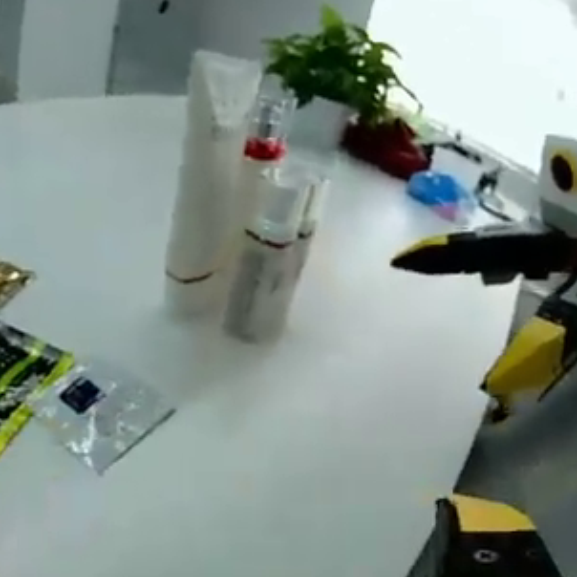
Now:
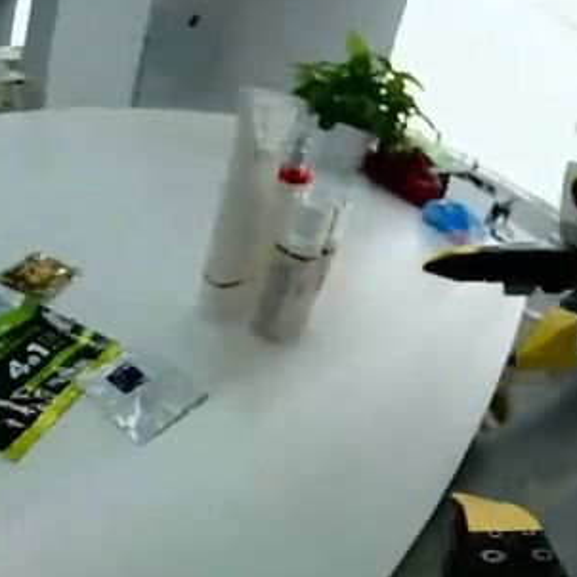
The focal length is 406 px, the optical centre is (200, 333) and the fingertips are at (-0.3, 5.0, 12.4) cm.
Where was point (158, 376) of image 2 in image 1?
[116, 391]
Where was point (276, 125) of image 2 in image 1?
[237, 98]
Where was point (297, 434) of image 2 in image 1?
[278, 448]
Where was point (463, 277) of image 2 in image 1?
[437, 271]
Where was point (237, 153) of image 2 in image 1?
[192, 130]
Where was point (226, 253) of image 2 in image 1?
[188, 243]
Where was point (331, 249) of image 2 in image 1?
[309, 232]
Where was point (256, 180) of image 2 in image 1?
[217, 159]
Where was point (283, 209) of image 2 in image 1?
[251, 190]
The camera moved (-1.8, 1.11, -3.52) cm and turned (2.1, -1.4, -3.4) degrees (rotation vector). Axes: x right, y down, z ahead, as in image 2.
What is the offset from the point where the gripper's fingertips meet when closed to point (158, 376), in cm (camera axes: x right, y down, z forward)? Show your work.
In image 1: (116, 391)
Lens distortion: small
Without the rotation = (116, 391) rotated by (-2.1, 1.4, 3.4) degrees = (122, 401)
Parallax in x = 122 - 158 = -36 px
Pixels from centre = 122 - 200 = -78 px
Depth = (focal length * move right - pixels from centre * move ahead) / parallax = (406 * (-1.8) - (-78) * (-3.52)) / (-36) = (-730.8 - 274.56) / (-36) = -1005.36 / (-36) = 27.9 cm
Right of the camera = (x - centre x) * depth / focal length = (158 - 200) * 27.9 / 406 = -2.9 cm
Down from the camera = (y - centre y) * depth / focal length = (376 - 333) * 27.9 / 406 = 3.0 cm
From the fingertips = (right, down, depth) - fingertips = (-2.9, 3.0, 27.9) - (-0.3, 5.0, 12.4) = (-2.6, -2.0, 15.5) cm
Between the fingers? no
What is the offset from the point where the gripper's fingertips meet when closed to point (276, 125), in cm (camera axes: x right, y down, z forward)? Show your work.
In image 1: (237, 98)
Lens distortion: too large to triangulate
Estimated depth ~ 25.4 cm
Right of the camera ~ 5.3 cm
Down from the camera ~ -14.6 cm
From the fingertips = (right, down, depth) - fingertips = (5.3, -14.6, 25.4) - (-0.3, 5.0, 12.4) = (5.6, -19.6, 13.0) cm
Between the fingers? no
